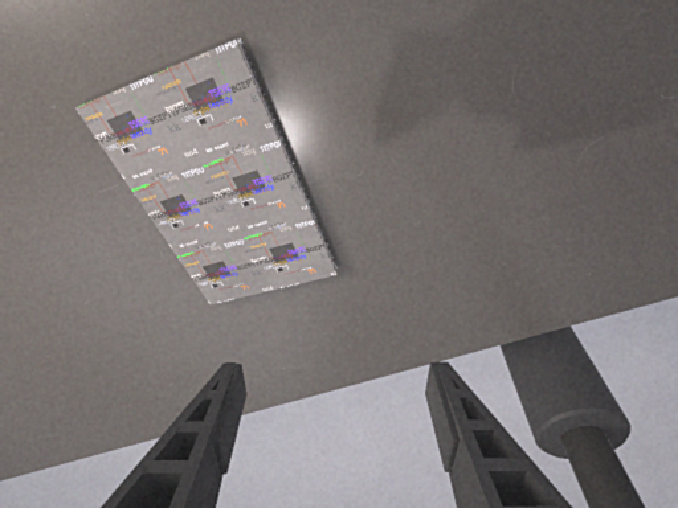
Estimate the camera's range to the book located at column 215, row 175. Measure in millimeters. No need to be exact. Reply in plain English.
From the viewpoint of this photo, the book located at column 215, row 175 is 263 millimeters away.

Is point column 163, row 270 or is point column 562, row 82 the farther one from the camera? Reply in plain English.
Of point column 163, row 270 and point column 562, row 82, the one farther from the camera is point column 163, row 270.

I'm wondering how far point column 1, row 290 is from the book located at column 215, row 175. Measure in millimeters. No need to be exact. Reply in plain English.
The real-world distance between the book located at column 215, row 175 and point column 1, row 290 is approximately 268 millimeters.

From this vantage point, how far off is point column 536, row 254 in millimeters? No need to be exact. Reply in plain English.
From where the picture was taken, point column 536, row 254 is about 291 millimeters away.

